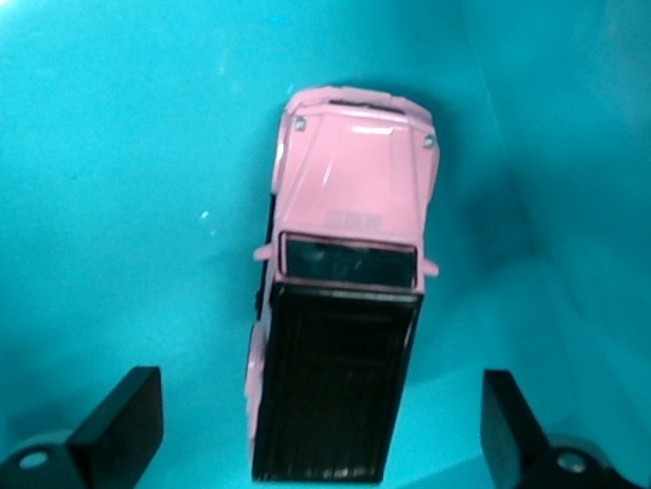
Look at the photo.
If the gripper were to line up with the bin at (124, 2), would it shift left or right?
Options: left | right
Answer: left
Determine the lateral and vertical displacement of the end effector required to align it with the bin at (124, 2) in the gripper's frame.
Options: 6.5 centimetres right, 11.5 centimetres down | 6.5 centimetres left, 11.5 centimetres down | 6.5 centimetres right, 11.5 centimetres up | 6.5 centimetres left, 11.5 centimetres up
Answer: 6.5 centimetres left, 11.5 centimetres up
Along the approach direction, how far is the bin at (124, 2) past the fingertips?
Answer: 2.4 centimetres
